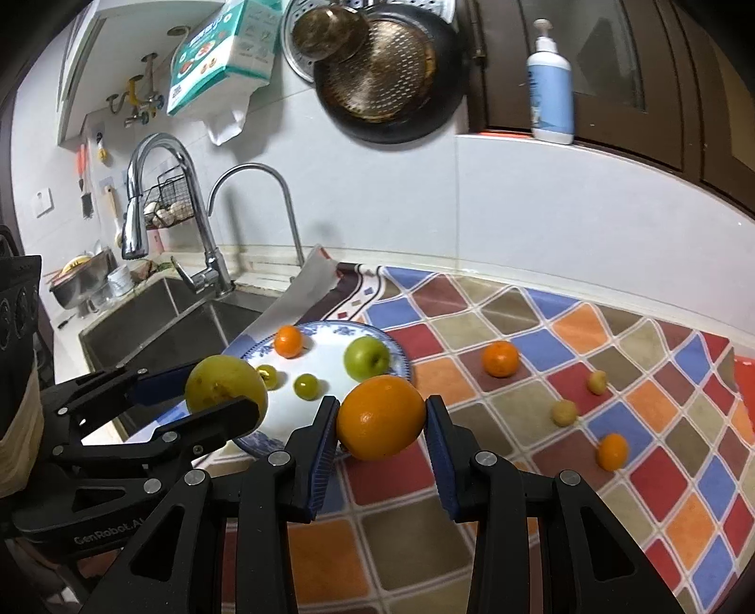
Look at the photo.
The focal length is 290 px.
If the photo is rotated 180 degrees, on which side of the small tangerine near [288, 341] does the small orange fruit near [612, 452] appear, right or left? Left
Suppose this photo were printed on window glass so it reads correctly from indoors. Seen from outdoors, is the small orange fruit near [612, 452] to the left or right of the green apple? Left
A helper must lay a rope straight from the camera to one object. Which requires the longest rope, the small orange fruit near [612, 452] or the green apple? The green apple
